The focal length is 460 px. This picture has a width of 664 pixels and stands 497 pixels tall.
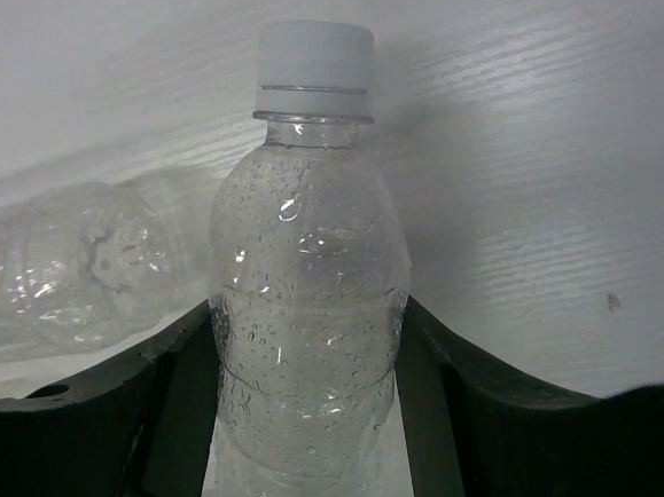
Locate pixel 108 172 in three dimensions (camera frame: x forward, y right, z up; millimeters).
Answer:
(194, -97, 33)

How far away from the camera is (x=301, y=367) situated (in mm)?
118

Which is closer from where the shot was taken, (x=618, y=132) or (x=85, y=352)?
(x=618, y=132)

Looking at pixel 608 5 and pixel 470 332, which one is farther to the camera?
pixel 470 332

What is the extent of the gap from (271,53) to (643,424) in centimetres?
10.6

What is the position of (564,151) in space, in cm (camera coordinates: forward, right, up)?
(15.8, 8.1, 3.4)

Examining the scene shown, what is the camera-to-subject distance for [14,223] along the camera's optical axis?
0.692ft

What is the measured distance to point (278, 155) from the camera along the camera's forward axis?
115 millimetres

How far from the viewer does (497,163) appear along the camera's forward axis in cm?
16.3

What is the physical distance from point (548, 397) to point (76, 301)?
21.4 centimetres

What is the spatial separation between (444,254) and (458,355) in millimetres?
87

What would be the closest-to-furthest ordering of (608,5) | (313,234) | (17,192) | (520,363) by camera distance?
(313,234)
(608,5)
(520,363)
(17,192)

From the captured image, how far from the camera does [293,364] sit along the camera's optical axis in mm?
118

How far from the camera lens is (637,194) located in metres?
0.156

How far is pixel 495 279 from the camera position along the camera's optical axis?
0.570 feet

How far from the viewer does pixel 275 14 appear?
0.165 metres

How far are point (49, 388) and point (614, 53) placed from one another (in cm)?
18.0

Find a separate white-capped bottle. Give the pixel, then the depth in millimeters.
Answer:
[309, 299], 113 millimeters
